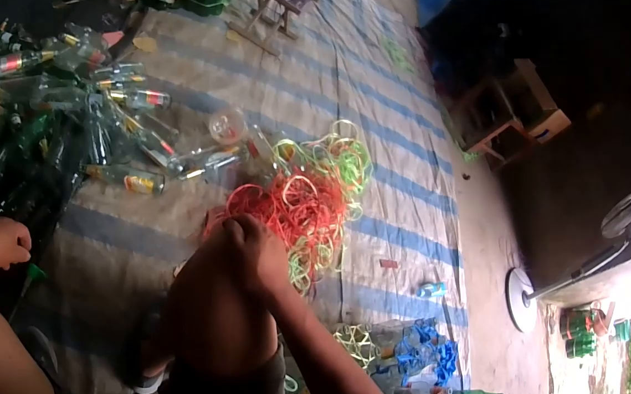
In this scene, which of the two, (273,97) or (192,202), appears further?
(273,97)

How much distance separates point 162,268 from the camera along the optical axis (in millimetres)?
875

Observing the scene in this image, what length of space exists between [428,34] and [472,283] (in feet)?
7.240

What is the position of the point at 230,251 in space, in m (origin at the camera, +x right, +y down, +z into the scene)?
(-0.118, 0.076, 0.460)

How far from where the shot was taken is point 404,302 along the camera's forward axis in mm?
1257

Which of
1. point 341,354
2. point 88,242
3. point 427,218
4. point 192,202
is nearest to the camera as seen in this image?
point 341,354

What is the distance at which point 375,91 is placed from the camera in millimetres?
1829

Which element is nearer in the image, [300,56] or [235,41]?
[235,41]

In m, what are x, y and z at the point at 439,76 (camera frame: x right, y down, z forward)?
(0.997, -0.951, 2.457)

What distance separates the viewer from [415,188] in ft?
5.263

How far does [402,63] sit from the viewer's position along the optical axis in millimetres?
2186

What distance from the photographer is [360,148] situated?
148.0cm

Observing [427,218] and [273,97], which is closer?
[273,97]

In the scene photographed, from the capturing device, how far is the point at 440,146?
1.926m

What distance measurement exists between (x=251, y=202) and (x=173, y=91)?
0.542 metres

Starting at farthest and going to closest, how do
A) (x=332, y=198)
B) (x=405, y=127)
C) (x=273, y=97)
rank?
(x=405, y=127) > (x=273, y=97) > (x=332, y=198)

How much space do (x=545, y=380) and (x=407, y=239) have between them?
5.040ft

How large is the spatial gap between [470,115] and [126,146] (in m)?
2.195

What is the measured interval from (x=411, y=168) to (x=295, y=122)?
64.6 cm

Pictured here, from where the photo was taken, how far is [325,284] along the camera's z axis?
3.596ft

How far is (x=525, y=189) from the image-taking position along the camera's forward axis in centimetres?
198.5

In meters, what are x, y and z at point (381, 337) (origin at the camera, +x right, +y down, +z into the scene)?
(0.211, 0.418, 0.959)

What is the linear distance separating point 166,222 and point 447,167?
1532 mm
